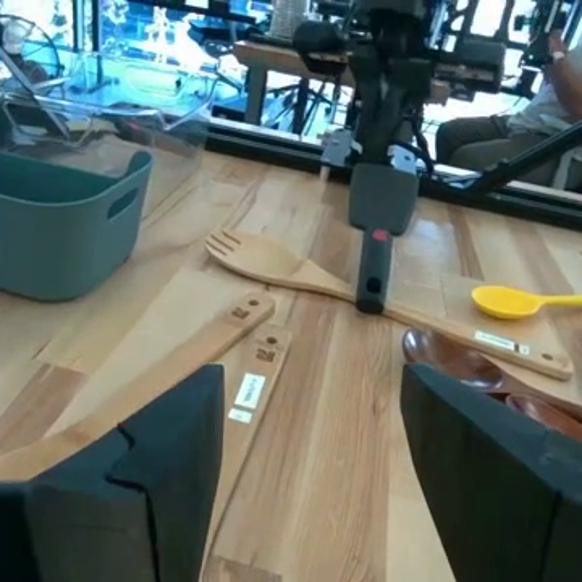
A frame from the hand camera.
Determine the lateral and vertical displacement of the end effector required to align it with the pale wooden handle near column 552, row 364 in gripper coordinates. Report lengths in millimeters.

197 millimeters to the right; 123 millimeters down

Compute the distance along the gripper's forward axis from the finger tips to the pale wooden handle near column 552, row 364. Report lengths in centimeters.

around 24.9 centimeters

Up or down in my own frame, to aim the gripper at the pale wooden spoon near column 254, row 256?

down

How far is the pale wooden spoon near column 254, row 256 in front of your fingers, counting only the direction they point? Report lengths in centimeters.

around 35.4 centimeters

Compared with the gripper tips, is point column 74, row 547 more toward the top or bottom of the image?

bottom

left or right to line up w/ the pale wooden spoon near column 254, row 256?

left

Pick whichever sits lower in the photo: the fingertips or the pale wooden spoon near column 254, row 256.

the fingertips

